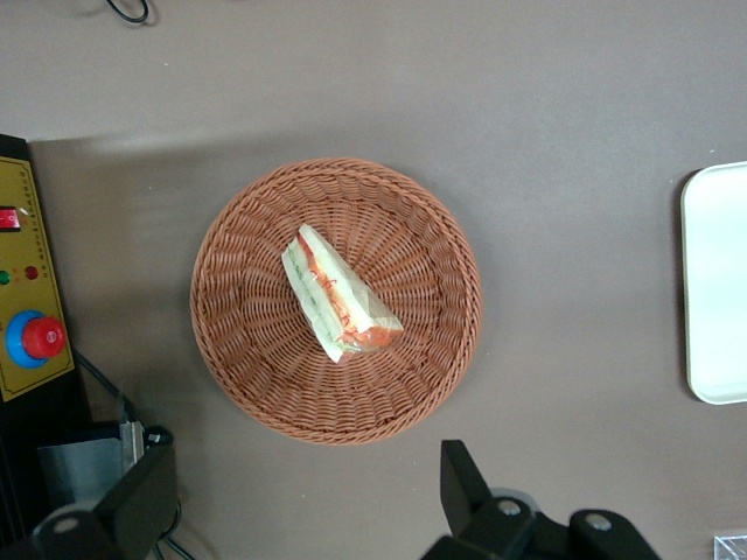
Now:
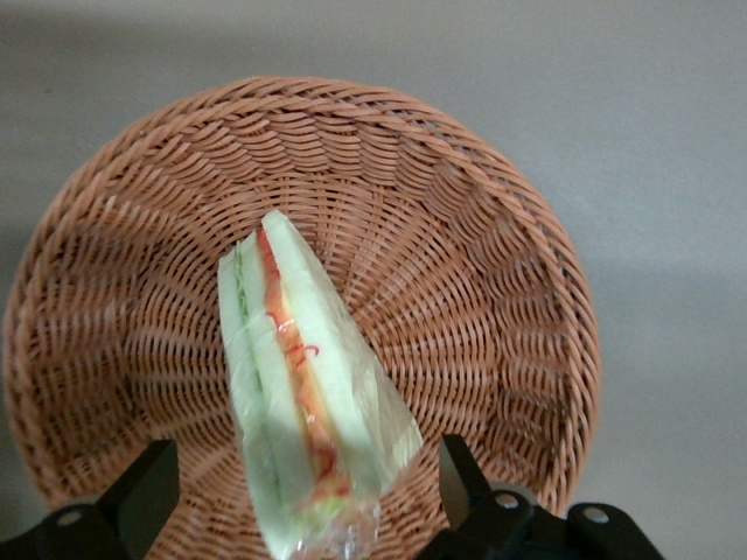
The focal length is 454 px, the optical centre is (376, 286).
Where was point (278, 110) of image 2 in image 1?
[297, 177]
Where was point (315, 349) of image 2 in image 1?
[335, 280]
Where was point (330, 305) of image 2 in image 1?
[339, 263]
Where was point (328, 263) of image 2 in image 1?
[335, 245]
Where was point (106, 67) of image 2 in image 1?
[204, 169]
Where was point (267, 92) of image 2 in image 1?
[291, 170]
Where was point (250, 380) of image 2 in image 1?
[309, 301]
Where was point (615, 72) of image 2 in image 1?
[467, 113]
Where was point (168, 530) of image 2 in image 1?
[282, 399]
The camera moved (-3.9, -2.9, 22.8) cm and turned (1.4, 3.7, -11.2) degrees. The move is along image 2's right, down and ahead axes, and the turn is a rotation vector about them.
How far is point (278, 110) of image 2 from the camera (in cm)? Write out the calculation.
Match in image 1: (297, 177)
Lens distortion: small
Corrected for the turn = (297, 177) rotated by (-1.4, -3.7, 11.2) degrees = (289, 171)
Shift in y = 171 − 110 = 61 px
Pixels from centre = 171 − 286 = -115 px
Depth = (focal length × move down − pixels from centre × move ahead) / shift = (454 × (-2.9) − (-115) × 22.8) / 61 = (-1316.6 − (-2622)) / 61 = 1305.4 / 61 = 21.4 cm
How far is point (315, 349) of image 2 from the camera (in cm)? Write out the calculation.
Match in image 1: (335, 280)
Lens distortion: small
Corrected for the turn = (335, 280) rotated by (-1.4, -3.7, 11.2) degrees = (306, 280)
Shift in y = 280 − 349 = -69 px
Pixels from centre = 280 − 286 = -6 px
Depth = (focal length × move down − pixels from centre × move ahead) / shift = (454 × (-2.9) − (-6) × 22.8) / (-69) = (-1316.6 − (-136.8)) / (-69) = -1179.8 / (-69) = 17.1 cm
